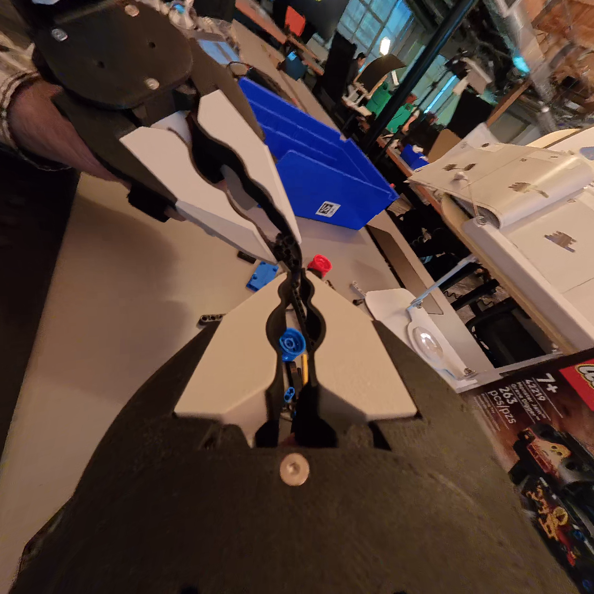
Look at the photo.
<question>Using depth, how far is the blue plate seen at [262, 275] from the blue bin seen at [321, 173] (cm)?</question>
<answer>Somewhere around 19.2 centimetres.</answer>
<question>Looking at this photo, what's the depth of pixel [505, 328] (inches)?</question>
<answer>Its depth is about 46.7 inches.</answer>
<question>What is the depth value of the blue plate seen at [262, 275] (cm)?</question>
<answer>The depth is 29.9 centimetres.</answer>
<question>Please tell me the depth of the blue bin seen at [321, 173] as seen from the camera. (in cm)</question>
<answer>About 37.2 centimetres.</answer>
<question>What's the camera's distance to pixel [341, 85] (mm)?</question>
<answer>I'd say 2122 millimetres.</answer>
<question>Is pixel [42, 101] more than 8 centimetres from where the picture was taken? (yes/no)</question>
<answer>yes</answer>
